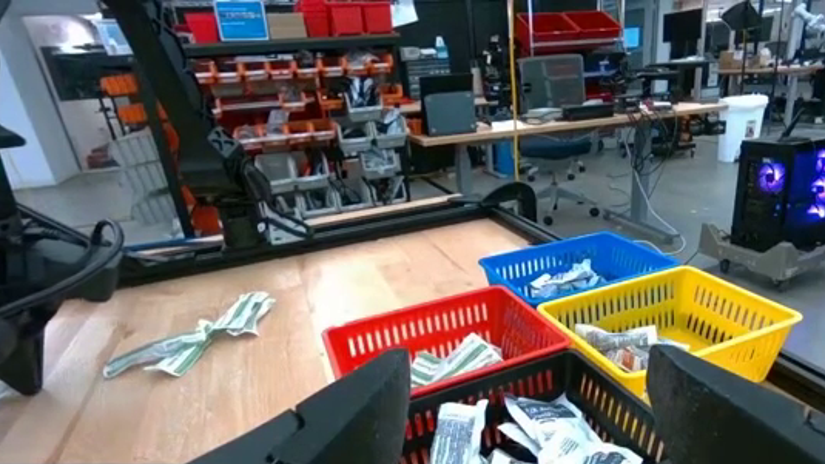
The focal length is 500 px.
Q: How far is the yellow tray at column 703, row 326 from the end of the gripper fingers? I need it in millimeters. Roughly is fine.
A: 350 millimeters
Q: from the fingertips, is the blue basket at column 622, row 261 under 540 millimeters away
Reply YES or NO.
A: YES
Q: In the approach direction, what's the distance between the fingertips and the red tray at column 431, row 326? I need it in millimeters. Roughly is fine.
A: 272 millimeters
Q: Align with the red tray at column 431, row 326: left or right?
A: left
